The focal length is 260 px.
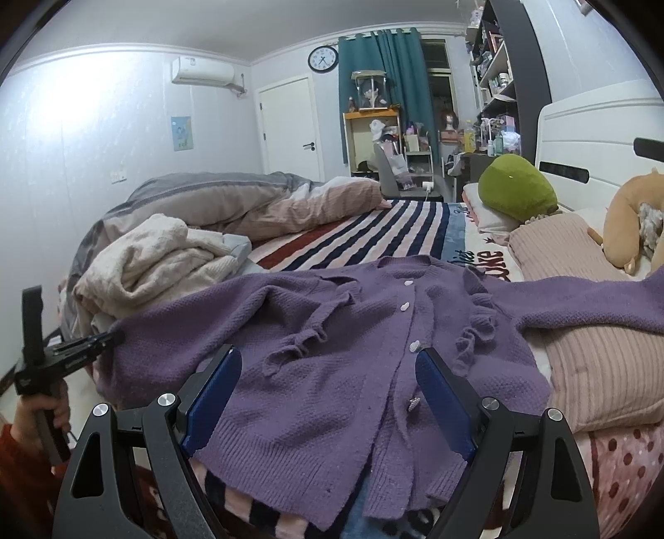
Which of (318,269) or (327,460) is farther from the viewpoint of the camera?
(318,269)

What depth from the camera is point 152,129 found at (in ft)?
5.93

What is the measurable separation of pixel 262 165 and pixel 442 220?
10.896 feet

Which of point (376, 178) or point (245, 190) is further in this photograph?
point (376, 178)

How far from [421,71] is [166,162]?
3015mm

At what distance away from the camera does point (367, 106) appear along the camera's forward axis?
96.16 inches

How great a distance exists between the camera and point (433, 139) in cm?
240.1

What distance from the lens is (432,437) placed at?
20.1cm

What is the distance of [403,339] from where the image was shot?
338mm

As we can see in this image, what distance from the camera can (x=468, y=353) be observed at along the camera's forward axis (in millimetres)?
260

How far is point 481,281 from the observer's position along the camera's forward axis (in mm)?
449

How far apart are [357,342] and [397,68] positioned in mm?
3221

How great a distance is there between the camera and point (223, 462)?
196mm

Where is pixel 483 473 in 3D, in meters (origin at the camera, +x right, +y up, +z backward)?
(0.039, -0.048, -0.040)

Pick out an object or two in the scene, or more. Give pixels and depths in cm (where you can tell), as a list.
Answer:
- white headboard (598, 137)
- striped blanket (365, 232): 87.1 cm
- green plush (515, 187): 62.9 cm
- purple knit cardigan (332, 365): 30.1 cm

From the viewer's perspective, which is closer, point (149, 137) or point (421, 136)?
point (149, 137)

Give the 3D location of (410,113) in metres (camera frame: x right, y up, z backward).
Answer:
(0.972, 1.923, -2.352)

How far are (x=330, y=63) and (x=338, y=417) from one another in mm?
3699
